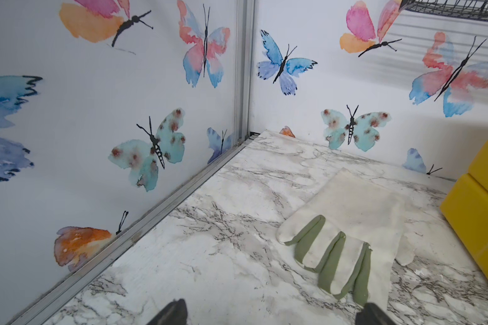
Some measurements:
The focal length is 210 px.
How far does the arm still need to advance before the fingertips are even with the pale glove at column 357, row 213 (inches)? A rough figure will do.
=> Approx. 9 inches.
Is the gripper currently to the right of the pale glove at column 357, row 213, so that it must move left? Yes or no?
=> No.
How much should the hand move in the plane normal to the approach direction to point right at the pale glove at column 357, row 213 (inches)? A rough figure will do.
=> 5 inches right; 4 inches down.
